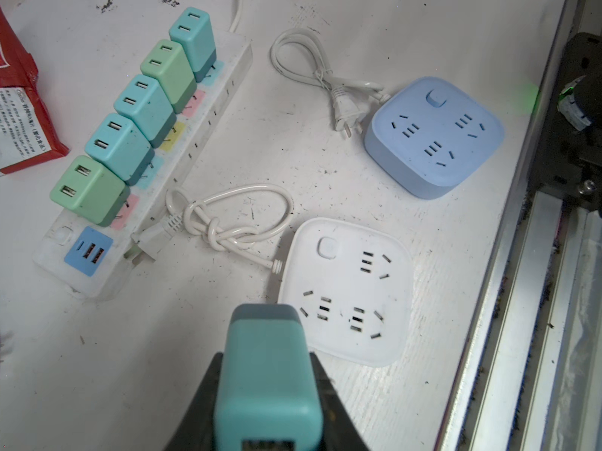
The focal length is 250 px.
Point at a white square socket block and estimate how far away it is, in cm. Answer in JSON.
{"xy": [347, 285], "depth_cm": 19.7}
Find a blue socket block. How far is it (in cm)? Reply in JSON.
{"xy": [119, 146], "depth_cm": 20.6}
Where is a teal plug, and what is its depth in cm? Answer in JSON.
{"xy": [266, 398], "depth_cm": 6.0}
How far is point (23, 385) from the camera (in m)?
0.222
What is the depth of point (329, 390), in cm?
7.3
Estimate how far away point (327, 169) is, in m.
0.265
